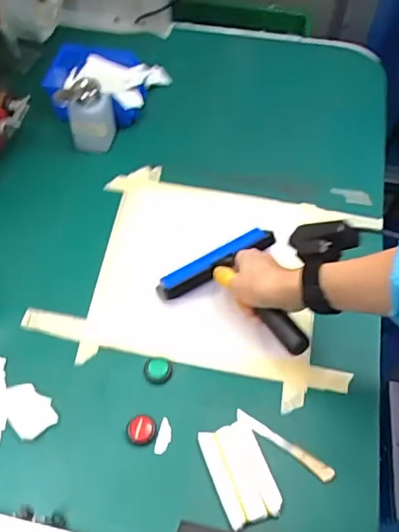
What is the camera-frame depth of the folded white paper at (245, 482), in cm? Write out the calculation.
Edge pixels: (222, 426), (259, 521)
Actual size across the view: about 10.3 cm
Apparent size = sqrt((259 - 222)^2 + (521 - 426)^2) = 102 px
Focal length: about 530 px
Depth = focal length * actual size / apparent size = 530 * 10.3 / 102 = 53.5 cm
